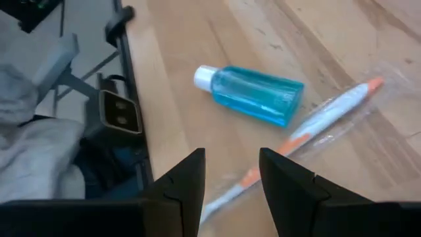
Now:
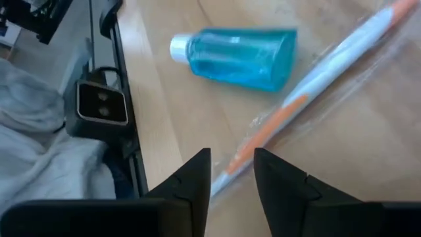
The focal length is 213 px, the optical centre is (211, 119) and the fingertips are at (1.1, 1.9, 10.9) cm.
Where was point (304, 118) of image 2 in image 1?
[304, 149]
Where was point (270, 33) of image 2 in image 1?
[287, 84]
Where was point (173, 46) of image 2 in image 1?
[197, 75]
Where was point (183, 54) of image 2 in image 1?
[207, 84]
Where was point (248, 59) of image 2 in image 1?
[268, 100]
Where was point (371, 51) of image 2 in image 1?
[353, 110]
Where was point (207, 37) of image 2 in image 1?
[232, 76]
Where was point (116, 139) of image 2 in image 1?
[126, 147]
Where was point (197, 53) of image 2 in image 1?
[223, 87]
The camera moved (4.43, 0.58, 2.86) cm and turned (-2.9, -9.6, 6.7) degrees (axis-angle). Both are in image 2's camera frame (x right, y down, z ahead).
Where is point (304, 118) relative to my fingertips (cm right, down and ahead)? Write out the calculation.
Same point in image 1: (304, 149)
Lens distortion: small
Corrected for the turn = (304, 149) rotated by (2.9, 9.6, -6.7) degrees = (352, 126)
Shift in x = 352 - 304 = 48 px
Pixels from centre = 352 - 211 = 141 px
Depth = (focal length * move right - pixels from centre * move ahead) / shift = (213 * 4.43 - 141 * 2.86) / 48 = (943.59 - 403.26) / 48 = 540.33 / 48 = 11.3 cm
Right of the camera = (x - centre x) * depth / focal length = (304 - 211) * 11.3 / 213 = 4.9 cm
Down from the camera = (y - centre y) * depth / focal length = (118 - 119) * 11.3 / 213 = -0.1 cm
Offset = (right, down, depth) - fingertips = (4.9, -0.1, 11.3) - (1.1, 1.9, 10.9) = (3.8, -2.0, 0.4) cm
Between the fingers? maybe
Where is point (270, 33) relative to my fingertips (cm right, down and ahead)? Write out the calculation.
Same point in image 1: (287, 84)
Lens distortion: small
Corrected for the turn = (287, 84) rotated by (2.9, 9.6, -6.7) degrees = (325, 58)
Shift in x = 325 - 270 = 55 px
Pixels from centre = 325 - 211 = 114 px
Depth = (focal length * move right - pixels from centre * move ahead) / shift = (213 * 4.43 - 114 * 2.86) / 55 = (943.59 - 326.04) / 55 = 617.55 / 55 = 11.2 cm
Right of the camera = (x - centre x) * depth / focal length = (270 - 211) * 11.2 / 213 = 3.1 cm
Down from the camera = (y - centre y) * depth / focal length = (33 - 119) * 11.2 / 213 = -4.5 cm
Offset = (right, down, depth) - fingertips = (3.1, -4.5, 11.2) - (1.1, 1.9, 10.9) = (2.0, -6.4, 0.3) cm
Between the fingers? no
